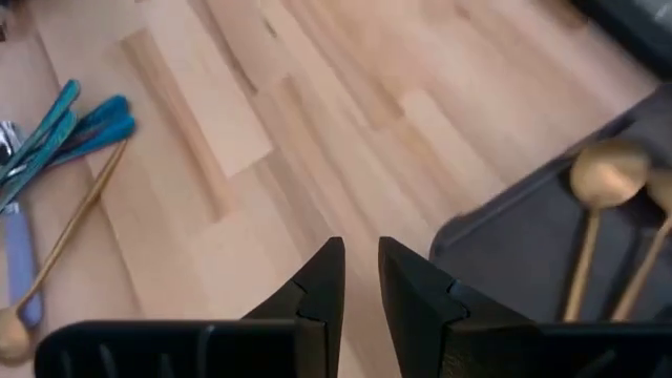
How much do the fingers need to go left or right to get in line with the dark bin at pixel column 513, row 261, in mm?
Approximately 102 mm right.

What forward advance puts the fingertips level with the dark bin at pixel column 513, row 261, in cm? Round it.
9 cm ahead.

